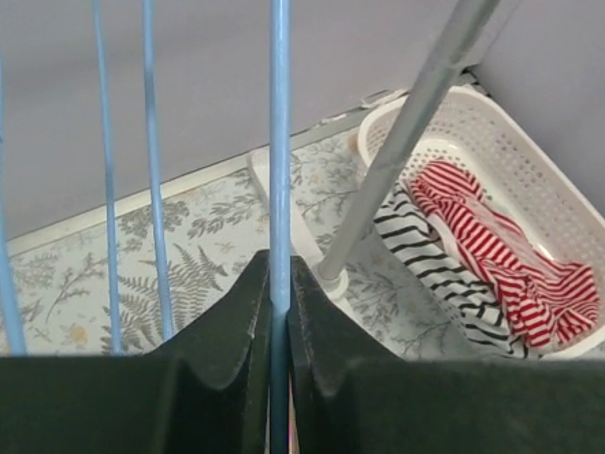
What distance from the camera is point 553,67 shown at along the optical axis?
2.622 feet

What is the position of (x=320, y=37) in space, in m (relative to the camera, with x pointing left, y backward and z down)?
(-0.021, -0.606, -0.218)

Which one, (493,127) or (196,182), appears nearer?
(196,182)

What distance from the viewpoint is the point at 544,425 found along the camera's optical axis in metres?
0.032

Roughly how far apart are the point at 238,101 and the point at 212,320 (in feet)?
1.813

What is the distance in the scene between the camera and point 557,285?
2.277 ft

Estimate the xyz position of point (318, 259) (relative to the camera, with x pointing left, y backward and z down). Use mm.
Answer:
(-18, -620, 36)

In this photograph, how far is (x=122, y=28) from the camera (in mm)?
435

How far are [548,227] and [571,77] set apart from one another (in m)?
0.239

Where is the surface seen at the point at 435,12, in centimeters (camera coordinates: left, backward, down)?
(-17.7, -70.0, -28.4)

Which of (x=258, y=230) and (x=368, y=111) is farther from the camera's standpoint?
(x=368, y=111)

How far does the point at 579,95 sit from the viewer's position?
784 millimetres

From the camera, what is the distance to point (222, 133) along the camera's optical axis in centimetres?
65.2

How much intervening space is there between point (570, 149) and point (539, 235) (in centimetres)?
19.1

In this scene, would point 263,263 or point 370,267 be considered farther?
point 370,267

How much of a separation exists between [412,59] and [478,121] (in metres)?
0.130

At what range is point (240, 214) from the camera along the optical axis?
0.649m

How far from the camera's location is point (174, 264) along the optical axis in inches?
23.54

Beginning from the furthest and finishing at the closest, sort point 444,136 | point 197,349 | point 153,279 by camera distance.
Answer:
point 444,136
point 153,279
point 197,349

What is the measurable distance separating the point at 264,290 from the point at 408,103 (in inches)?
10.73

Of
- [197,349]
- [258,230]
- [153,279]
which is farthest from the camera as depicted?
[258,230]

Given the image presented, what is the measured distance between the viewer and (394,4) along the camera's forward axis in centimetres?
63.3

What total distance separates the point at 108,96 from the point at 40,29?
104 millimetres
